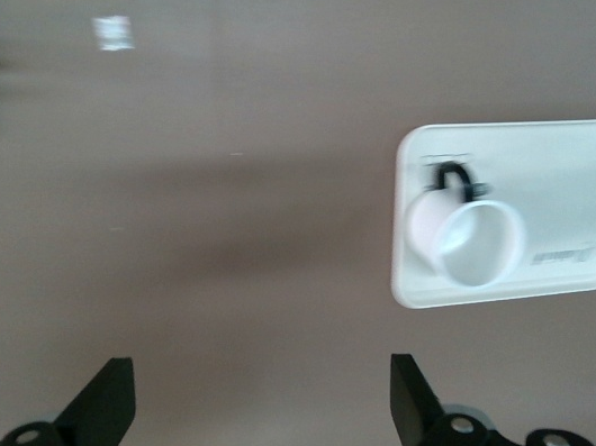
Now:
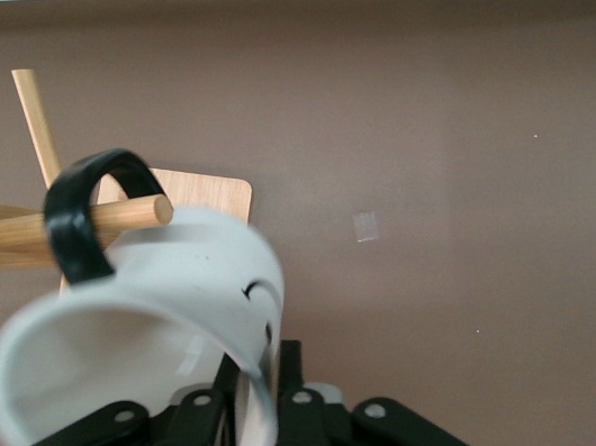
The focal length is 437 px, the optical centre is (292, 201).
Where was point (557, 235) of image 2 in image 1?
[328, 57]
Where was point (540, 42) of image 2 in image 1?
out of view
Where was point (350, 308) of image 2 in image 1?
[98, 123]
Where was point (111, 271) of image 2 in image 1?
moved
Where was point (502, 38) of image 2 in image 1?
out of view
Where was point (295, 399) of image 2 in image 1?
on the gripper
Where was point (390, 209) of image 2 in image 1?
[144, 14]
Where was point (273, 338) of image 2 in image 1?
moved
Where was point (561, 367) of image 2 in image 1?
[315, 188]
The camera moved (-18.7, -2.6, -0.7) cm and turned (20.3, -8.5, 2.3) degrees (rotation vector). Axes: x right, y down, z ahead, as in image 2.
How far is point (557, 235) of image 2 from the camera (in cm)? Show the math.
Match in image 1: (328, 57)
Lens distortion: small
Corrected for the turn = (328, 57) rotated by (-20.3, 8.5, -2.3) degrees = (389, 213)
Parallax in x = 389 − 557 = -168 px
Pixels from centre = 389 − 292 = 97 px
Depth = (focal length × move right − pixels from centre × move ahead) / parallax = (437 × (-18.7) − 97 × (-0.7)) / (-168) = (-8171.9 − (-67.9)) / (-168) = -8104 / (-168) = 48.2 cm
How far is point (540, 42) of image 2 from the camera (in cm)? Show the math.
Match in image 1: out of view, so can't triangulate
Depth ≈ 50.1 cm
